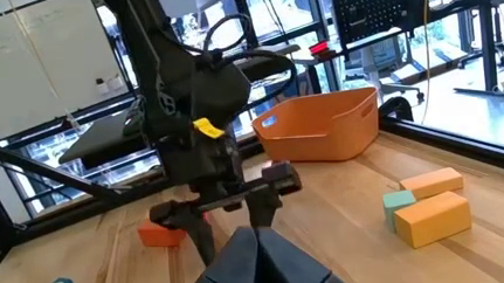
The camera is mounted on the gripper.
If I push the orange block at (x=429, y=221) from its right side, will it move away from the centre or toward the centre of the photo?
Toward the centre
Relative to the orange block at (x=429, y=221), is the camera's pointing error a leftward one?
Yes
